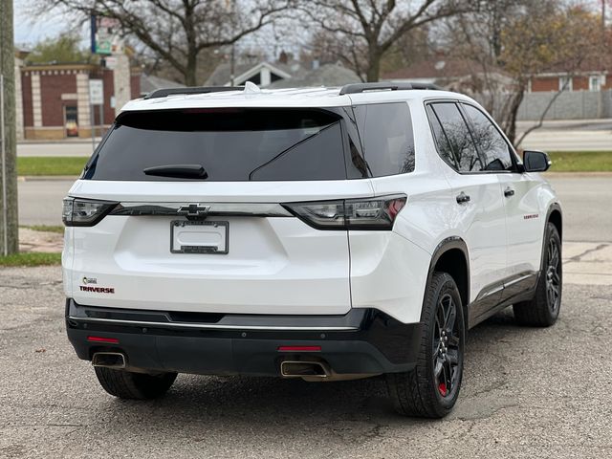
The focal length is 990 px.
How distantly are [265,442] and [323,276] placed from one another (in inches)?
38.9

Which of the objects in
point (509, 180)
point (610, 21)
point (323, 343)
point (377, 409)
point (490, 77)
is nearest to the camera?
point (323, 343)

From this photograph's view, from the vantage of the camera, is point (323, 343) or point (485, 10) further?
point (485, 10)

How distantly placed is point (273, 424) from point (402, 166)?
1.56 m

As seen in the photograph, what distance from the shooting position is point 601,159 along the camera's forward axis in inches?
1089

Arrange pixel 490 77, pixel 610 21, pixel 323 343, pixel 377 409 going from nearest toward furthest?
1. pixel 323 343
2. pixel 377 409
3. pixel 490 77
4. pixel 610 21

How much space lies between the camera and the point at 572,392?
5.91m

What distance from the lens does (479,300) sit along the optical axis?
6.14m

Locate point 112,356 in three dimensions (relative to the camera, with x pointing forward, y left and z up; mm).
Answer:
(5129, 1002, -655)

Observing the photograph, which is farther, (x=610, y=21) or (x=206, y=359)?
(x=610, y=21)

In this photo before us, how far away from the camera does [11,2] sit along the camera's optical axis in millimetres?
11695

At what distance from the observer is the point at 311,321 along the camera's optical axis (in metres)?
4.71

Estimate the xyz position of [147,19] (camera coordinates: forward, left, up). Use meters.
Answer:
(32.72, 5.22, 6.93)

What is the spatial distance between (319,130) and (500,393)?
210 cm

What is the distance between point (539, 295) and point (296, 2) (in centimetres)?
2549

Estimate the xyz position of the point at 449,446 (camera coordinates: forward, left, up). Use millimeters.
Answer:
(4941, -717, -1080)

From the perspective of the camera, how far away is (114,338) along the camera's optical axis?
5.02 meters

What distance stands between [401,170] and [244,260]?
0.96 m

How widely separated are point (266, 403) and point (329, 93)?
1862 millimetres

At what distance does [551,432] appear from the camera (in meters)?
5.12

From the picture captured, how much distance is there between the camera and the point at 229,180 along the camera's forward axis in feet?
15.9

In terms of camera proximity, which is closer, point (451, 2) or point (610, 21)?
point (451, 2)

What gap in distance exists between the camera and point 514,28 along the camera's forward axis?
29.4 meters
